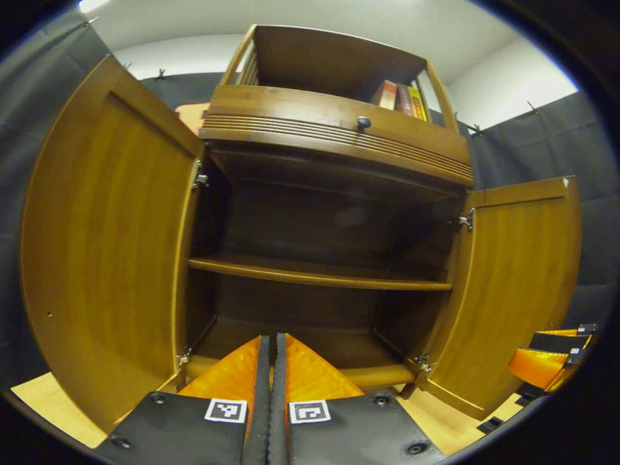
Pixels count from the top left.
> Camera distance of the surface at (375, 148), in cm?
39.1
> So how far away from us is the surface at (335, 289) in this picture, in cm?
76.9
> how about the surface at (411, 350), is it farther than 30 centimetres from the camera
Yes
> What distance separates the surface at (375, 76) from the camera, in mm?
654
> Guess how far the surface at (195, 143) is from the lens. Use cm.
31.3
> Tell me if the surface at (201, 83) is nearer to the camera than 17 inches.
No
